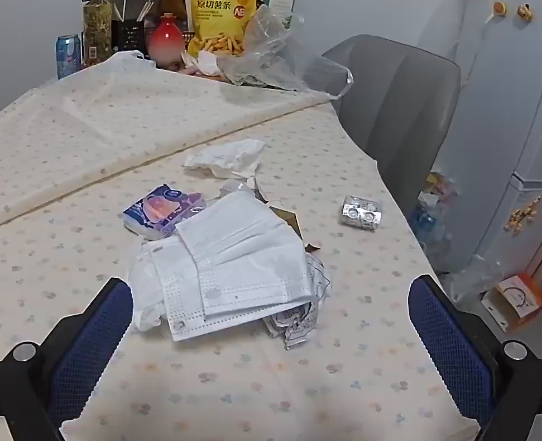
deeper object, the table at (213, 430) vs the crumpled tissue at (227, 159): The crumpled tissue
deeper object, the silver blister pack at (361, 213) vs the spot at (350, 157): The spot at (350, 157)
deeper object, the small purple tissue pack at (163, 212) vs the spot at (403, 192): The spot at (403, 192)
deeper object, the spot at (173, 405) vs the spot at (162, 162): The spot at (162, 162)
